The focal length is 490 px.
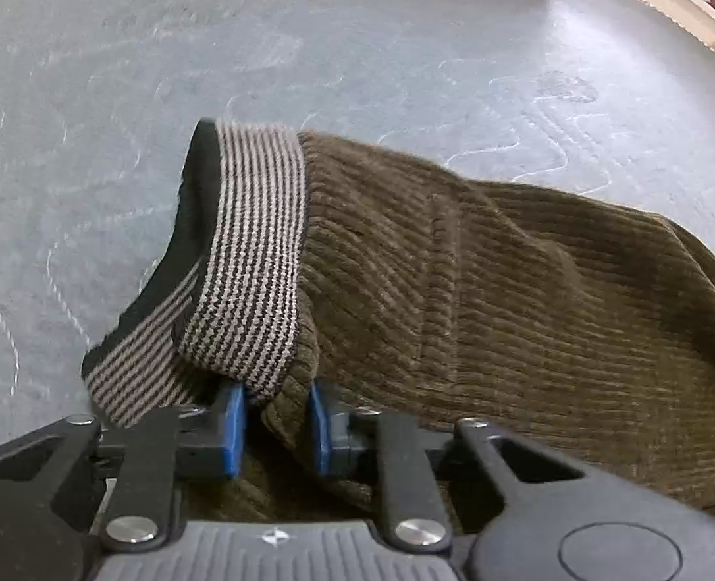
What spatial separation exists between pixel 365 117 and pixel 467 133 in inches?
3.65

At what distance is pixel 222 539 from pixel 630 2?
1.548 m

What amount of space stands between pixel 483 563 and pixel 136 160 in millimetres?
295

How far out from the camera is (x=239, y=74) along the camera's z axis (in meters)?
0.352

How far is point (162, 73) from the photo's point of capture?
33.0 cm

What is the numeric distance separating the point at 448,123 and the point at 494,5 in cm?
38.7

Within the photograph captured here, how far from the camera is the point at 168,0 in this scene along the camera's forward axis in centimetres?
39.5

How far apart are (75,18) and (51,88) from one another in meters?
0.119

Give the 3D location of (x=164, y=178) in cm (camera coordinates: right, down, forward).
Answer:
(-11.6, -6.8, 27.7)

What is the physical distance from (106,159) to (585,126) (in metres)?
0.474

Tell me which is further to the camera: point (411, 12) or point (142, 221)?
point (411, 12)

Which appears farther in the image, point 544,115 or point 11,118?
point 544,115

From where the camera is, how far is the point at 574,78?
556 mm

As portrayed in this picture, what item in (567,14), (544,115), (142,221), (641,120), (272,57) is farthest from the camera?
(567,14)

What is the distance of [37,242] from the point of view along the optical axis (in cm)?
23.0

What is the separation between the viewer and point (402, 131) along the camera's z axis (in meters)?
0.367

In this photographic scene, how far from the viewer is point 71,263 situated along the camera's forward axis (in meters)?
0.230

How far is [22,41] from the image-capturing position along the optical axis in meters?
0.311

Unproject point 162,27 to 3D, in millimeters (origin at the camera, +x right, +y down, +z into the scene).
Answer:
(-167, -236, 367)

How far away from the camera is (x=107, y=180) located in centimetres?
26.4

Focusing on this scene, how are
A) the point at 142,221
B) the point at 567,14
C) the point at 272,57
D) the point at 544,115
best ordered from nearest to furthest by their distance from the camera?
the point at 142,221, the point at 272,57, the point at 544,115, the point at 567,14

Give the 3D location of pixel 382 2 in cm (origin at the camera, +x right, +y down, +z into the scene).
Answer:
(4.0, -33.7, 50.8)

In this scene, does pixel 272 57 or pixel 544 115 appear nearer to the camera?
pixel 272 57
